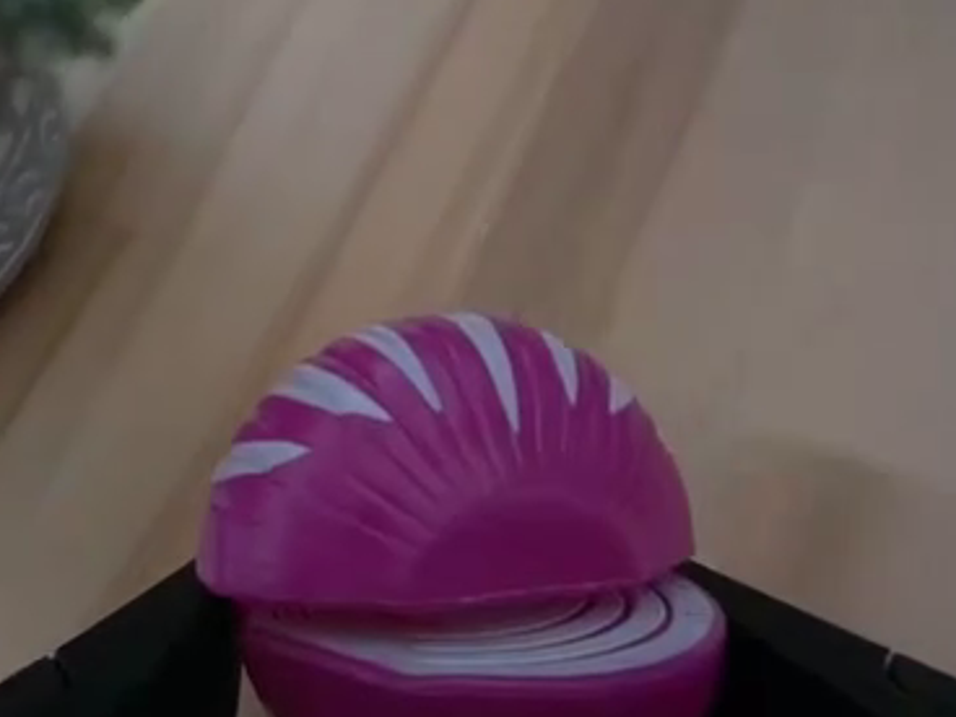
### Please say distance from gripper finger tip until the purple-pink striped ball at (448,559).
It's 1.2 inches.

